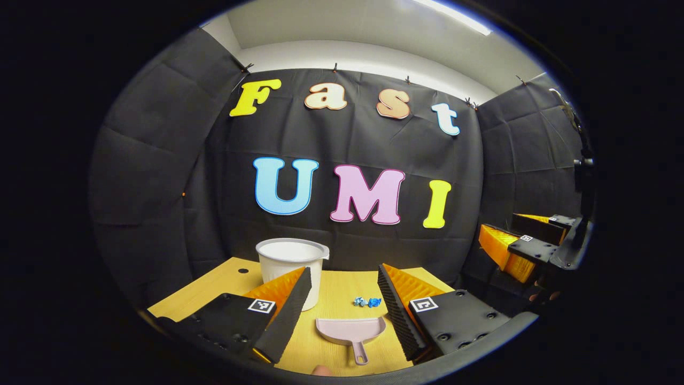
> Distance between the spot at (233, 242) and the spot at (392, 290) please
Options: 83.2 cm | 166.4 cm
83.2 cm
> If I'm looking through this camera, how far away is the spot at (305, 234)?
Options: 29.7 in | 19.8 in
29.7 in
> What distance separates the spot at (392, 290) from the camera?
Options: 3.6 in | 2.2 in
3.6 in
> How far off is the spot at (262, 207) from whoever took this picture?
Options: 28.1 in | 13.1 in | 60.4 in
28.1 in
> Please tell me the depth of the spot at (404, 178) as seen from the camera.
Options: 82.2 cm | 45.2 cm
82.2 cm
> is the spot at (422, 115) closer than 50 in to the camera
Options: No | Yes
Yes
